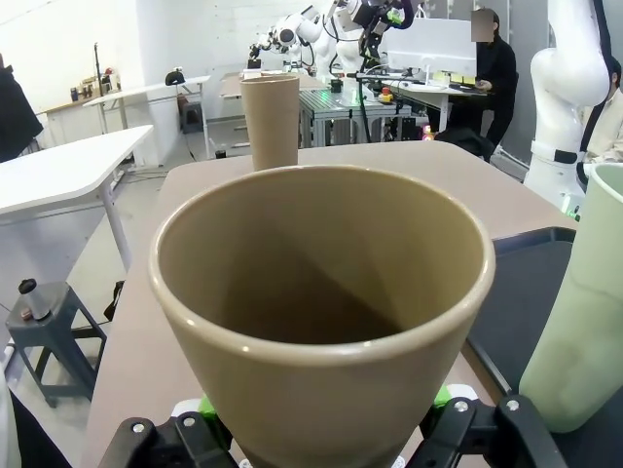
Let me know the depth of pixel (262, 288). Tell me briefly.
About 123 mm from the camera.
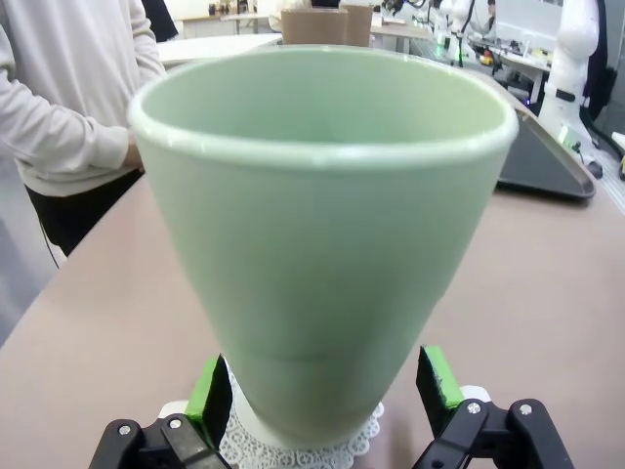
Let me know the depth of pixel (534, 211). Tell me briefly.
About 319 mm from the camera.
